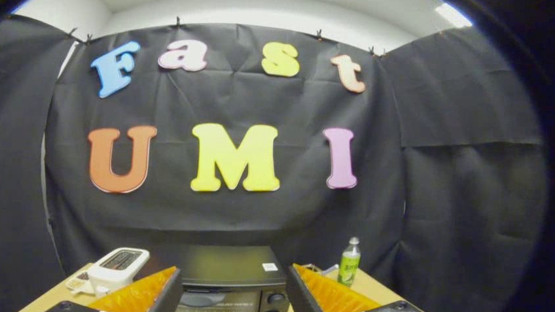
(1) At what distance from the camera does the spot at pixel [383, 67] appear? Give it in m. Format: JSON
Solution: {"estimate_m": 1.145}
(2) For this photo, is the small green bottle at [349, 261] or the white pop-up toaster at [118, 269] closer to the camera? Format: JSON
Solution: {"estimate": "white pop-up toaster"}
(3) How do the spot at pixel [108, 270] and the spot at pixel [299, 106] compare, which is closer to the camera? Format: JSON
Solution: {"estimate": "spot at pixel [108, 270]"}
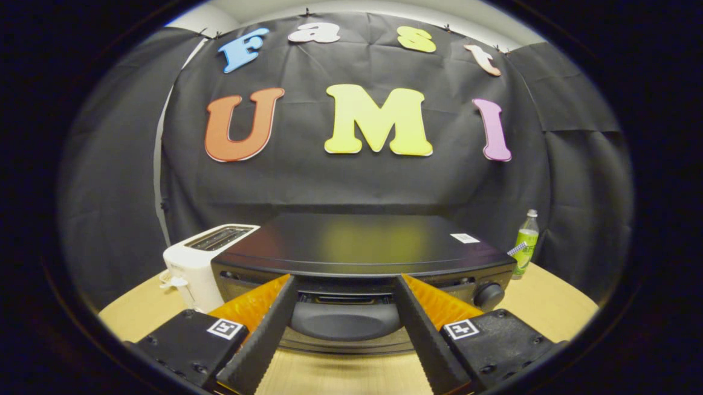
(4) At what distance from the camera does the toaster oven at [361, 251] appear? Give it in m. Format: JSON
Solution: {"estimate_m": 0.197}
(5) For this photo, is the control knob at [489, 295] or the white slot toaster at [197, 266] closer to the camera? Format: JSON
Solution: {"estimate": "control knob"}
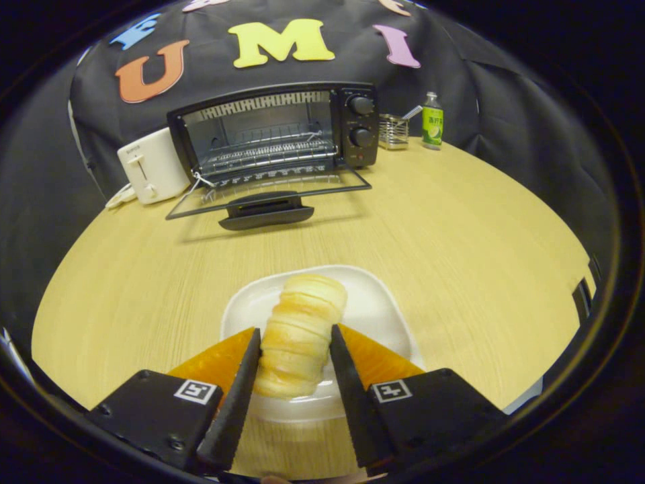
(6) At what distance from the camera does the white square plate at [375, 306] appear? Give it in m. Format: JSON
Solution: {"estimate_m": 0.170}
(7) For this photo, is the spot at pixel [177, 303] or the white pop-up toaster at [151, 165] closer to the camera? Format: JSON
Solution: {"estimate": "spot at pixel [177, 303]"}
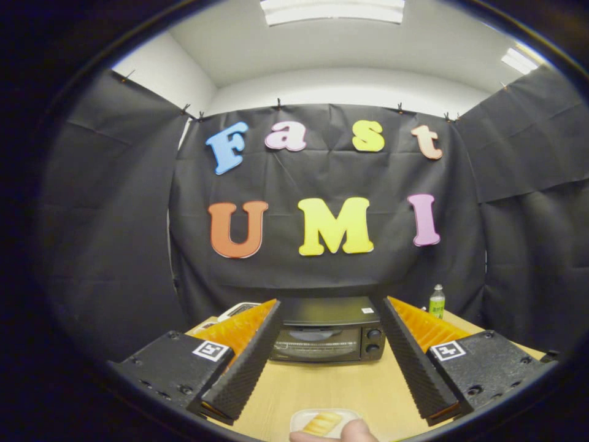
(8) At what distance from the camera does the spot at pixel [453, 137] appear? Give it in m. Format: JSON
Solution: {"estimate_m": 0.869}
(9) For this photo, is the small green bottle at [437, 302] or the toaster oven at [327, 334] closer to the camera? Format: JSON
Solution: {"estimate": "toaster oven"}
